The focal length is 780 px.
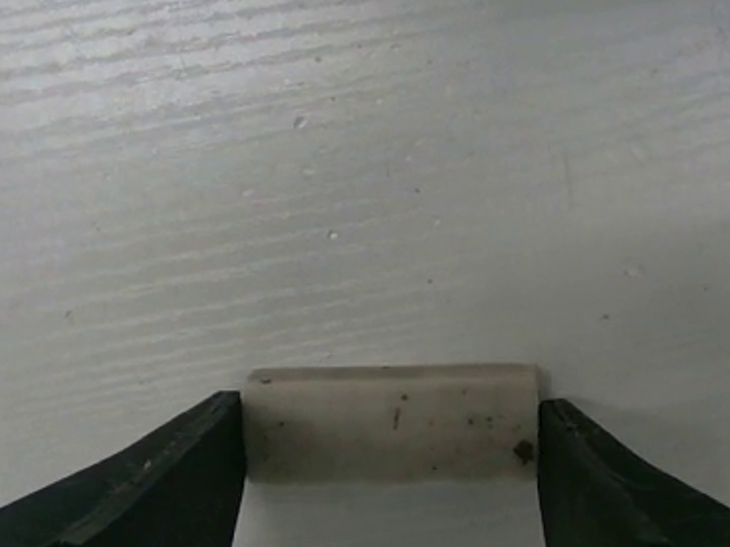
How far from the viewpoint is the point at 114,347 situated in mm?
152

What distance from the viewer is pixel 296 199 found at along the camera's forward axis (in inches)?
5.74

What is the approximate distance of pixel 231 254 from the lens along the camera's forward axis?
148mm

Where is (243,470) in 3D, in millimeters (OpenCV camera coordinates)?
(-23, 37, 144)

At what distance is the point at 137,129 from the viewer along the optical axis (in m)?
0.147

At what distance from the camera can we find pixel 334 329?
0.148 meters

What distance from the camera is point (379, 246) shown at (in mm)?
145

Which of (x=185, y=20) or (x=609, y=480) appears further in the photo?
(x=185, y=20)

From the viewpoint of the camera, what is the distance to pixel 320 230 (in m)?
0.146

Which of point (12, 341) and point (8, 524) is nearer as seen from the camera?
point (8, 524)

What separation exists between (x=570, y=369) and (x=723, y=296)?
0.031m

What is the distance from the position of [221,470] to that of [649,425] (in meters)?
0.080

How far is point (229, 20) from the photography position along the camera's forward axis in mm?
143

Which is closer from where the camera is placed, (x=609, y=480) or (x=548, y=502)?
(x=609, y=480)

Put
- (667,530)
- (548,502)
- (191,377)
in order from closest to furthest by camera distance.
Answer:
(667,530) → (548,502) → (191,377)

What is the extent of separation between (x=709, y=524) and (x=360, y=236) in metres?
0.082

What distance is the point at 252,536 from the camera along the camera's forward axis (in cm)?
15.4

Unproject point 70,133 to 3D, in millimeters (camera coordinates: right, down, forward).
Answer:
(-54, -26, 148)

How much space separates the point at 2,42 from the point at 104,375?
0.064m

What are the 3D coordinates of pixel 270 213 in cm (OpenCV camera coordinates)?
(-1.7, -1.1, 14.6)

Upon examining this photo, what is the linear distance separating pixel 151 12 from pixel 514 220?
0.247 ft

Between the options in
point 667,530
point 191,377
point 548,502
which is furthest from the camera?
point 191,377

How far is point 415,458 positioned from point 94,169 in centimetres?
8.0
